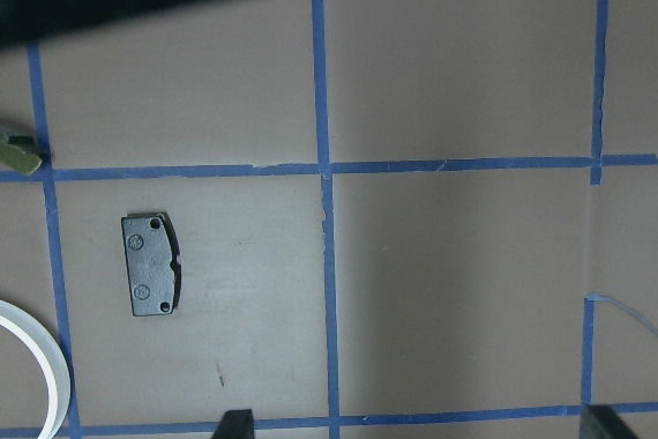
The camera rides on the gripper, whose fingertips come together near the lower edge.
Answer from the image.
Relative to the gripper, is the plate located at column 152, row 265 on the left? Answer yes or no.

Yes

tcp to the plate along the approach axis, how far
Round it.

31 centimeters

